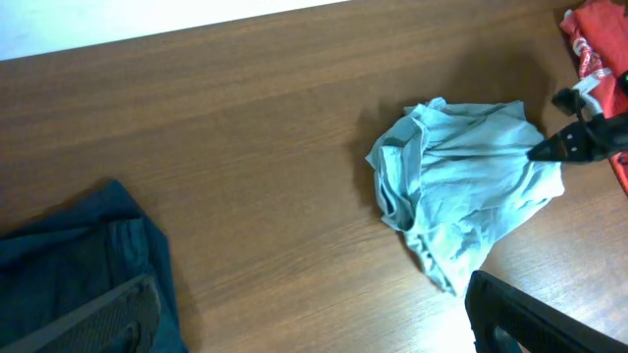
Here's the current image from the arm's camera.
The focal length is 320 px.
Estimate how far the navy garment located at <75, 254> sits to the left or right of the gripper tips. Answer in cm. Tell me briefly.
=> Around 28.9 centimetres to the left.
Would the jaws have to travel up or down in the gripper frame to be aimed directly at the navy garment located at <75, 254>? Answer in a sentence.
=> You'd move down.
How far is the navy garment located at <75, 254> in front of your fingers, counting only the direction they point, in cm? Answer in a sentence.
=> That'd be 22.8 centimetres.
